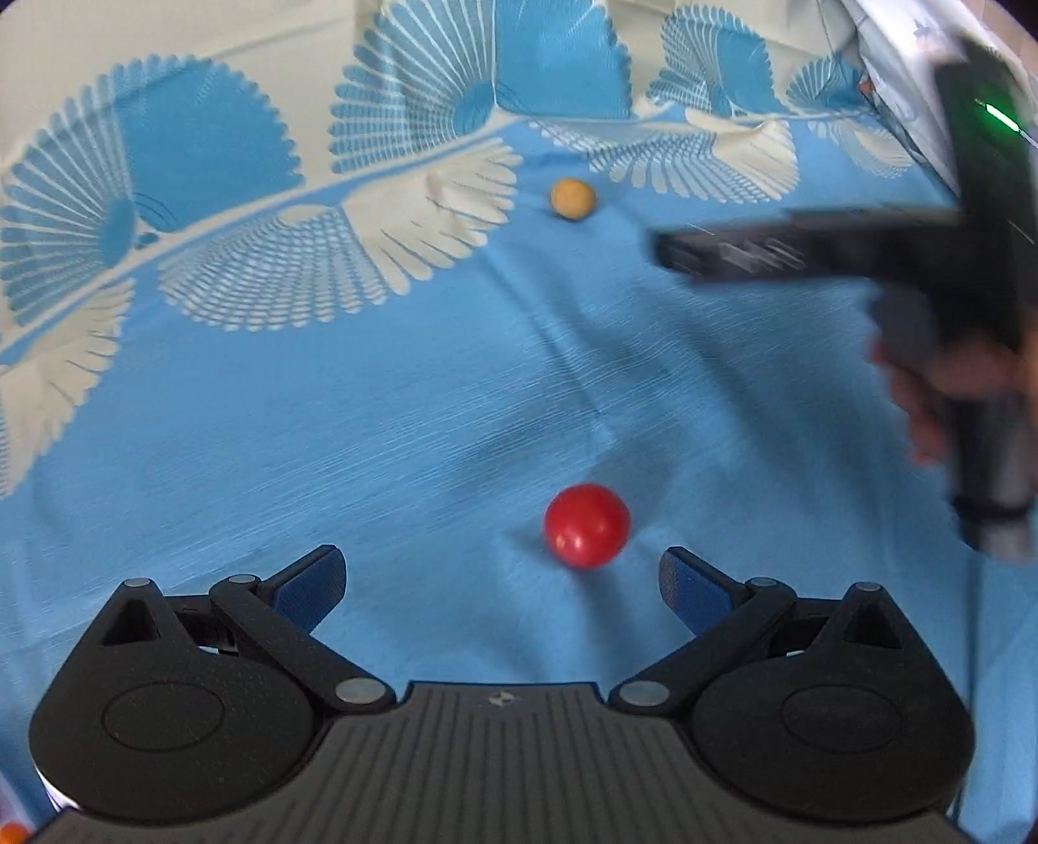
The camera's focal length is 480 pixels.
What width must the gripper clear to close on the glossy red ball-shaped fruit at [587, 524]? Tell me briefly.
Answer:
The real width of the glossy red ball-shaped fruit at [587, 524] is roughly 3.0cm.
Need depth of the blue cloth from the camera. Tell me briefly.
Answer:
Along the camera's viewing axis, the blue cloth is 20.0cm out.
What's the depth of the glossy red ball-shaped fruit at [587, 524] in this frame? Tell me briefly.
Answer:
The glossy red ball-shaped fruit at [587, 524] lies at roughly 15.8cm from the camera.
From where this photo was taken, how far away is the smaller tan round fruit at [573, 199]? Tell me briefly.
Answer:
The distance from the camera to the smaller tan round fruit at [573, 199] is 26.5cm.
